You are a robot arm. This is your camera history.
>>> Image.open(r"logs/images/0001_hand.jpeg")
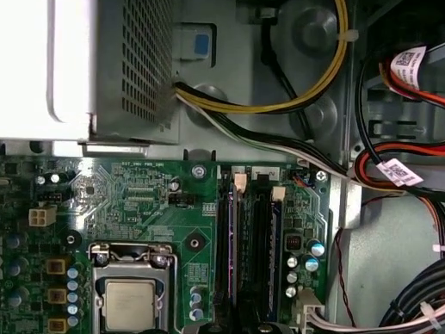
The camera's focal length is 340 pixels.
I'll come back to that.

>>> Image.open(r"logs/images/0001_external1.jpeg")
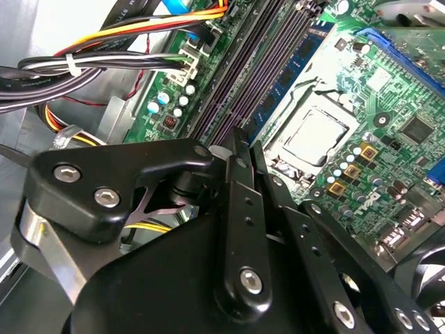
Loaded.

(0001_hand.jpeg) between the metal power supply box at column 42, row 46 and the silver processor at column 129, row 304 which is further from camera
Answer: silver processor
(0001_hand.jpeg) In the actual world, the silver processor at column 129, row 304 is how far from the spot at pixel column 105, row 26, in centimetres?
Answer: 17.6
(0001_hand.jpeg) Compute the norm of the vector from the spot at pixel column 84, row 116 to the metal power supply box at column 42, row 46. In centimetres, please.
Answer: 1.4
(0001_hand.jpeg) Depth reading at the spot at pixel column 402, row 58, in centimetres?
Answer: 14.7
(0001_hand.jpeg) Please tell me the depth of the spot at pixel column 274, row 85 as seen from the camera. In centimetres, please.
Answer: 21.1
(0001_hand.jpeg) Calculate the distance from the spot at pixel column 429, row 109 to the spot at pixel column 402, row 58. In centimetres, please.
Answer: 8.2
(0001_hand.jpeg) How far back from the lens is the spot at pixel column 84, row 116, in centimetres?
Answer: 6.0
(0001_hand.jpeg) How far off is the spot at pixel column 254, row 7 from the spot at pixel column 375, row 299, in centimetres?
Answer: 20.3
